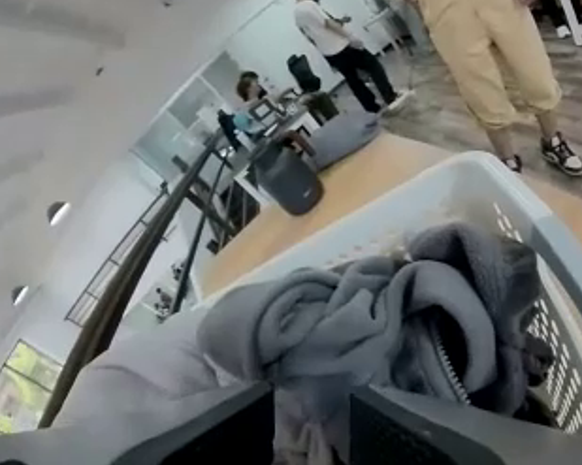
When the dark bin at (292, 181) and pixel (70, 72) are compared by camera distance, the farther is pixel (70, 72).
